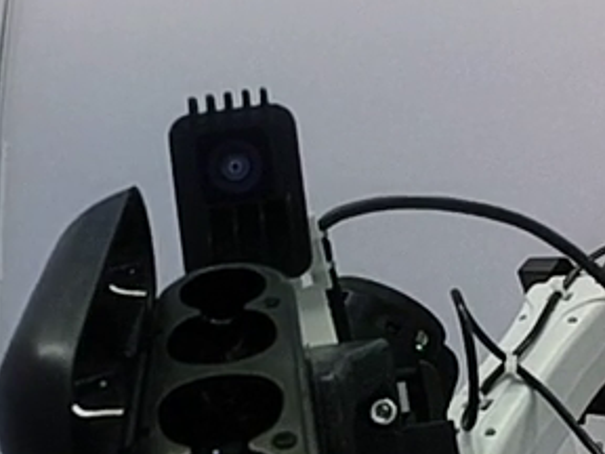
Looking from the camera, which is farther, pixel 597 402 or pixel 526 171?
pixel 526 171

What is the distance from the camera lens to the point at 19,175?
906 millimetres

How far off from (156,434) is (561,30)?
732 mm

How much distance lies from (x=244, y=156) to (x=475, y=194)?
0.57 meters

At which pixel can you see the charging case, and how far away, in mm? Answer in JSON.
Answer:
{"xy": [213, 423], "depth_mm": 100}

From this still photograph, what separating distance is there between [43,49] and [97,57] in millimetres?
96

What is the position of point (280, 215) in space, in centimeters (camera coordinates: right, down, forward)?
(-0.6, -0.3, 19.7)

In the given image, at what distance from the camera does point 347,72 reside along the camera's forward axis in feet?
2.57

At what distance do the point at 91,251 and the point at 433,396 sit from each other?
0.13 m

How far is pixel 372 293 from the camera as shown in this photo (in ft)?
0.91

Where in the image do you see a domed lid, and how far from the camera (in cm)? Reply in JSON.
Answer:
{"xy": [70, 370], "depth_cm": 8.0}

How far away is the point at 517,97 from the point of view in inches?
28.51

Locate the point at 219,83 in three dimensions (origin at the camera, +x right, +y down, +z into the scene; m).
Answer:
(-0.098, -0.171, 0.827)

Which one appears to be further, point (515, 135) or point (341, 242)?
point (341, 242)

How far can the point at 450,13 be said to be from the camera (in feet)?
2.47

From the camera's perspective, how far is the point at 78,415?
0.08 meters

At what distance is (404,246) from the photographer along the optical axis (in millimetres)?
751

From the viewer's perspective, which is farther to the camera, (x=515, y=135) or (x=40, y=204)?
(x=40, y=204)

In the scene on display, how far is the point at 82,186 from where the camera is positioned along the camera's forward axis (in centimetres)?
87.3
